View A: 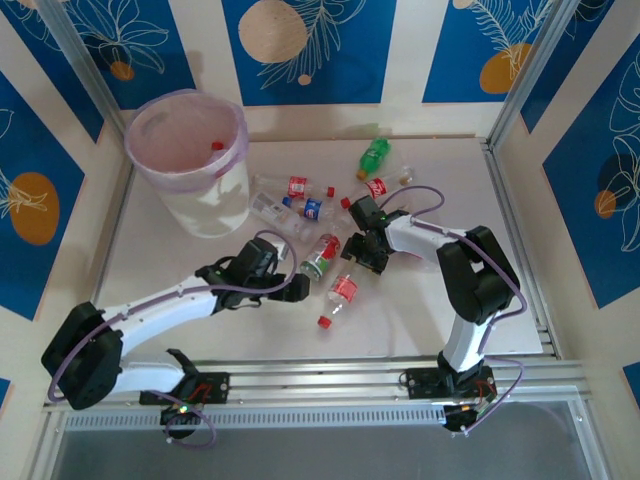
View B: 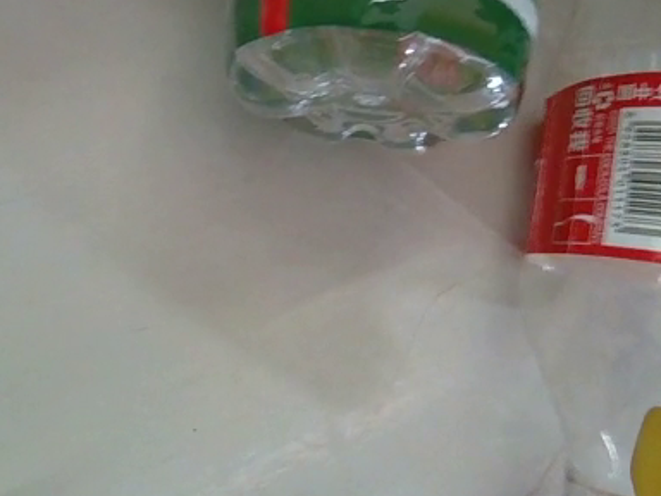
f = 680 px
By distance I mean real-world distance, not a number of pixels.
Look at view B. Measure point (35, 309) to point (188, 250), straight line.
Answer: 1.4 inches
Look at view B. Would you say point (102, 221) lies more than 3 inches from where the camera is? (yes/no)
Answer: yes
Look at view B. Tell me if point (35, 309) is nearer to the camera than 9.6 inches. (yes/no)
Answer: yes
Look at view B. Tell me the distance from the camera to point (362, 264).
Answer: 7.2 inches
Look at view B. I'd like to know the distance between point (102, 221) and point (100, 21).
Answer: 1.8 inches
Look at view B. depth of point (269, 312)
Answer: 6.7 inches
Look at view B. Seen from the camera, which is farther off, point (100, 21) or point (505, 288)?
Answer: point (505, 288)
